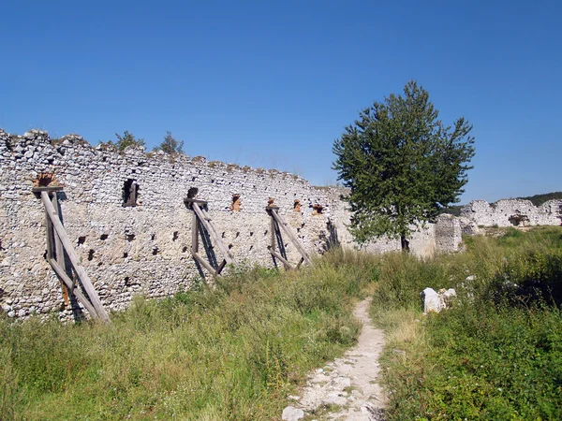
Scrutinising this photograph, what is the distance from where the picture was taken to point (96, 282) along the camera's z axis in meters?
8.59

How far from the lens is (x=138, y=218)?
375 inches

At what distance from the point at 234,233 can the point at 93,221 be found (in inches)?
171

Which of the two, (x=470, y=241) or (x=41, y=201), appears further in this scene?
(x=470, y=241)

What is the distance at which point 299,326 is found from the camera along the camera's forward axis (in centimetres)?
680

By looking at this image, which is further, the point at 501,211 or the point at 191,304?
the point at 501,211

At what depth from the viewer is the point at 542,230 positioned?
23.7 m

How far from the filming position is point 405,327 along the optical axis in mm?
6391

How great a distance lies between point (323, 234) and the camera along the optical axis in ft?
49.4

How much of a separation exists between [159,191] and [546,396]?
8.77 m

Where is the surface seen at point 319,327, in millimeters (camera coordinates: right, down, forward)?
(669, 2023, 6770)

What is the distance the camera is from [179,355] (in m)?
5.82

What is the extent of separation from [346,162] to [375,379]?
9.45 metres

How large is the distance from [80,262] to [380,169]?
930 cm

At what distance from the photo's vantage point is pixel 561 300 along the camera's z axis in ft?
20.1

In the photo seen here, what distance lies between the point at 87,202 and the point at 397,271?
7.41 m

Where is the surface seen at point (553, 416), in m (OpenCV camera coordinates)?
(2.32, 1.76, 3.35)

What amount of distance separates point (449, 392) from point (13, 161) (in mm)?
8082

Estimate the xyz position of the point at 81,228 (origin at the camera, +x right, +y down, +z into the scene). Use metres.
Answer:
(-4.26, 0.39, 8.41)

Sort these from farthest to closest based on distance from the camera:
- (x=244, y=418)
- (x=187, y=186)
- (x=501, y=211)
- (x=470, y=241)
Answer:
1. (x=501, y=211)
2. (x=470, y=241)
3. (x=187, y=186)
4. (x=244, y=418)

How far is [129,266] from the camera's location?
9.27m

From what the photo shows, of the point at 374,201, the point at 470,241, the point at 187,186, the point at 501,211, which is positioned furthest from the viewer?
the point at 501,211
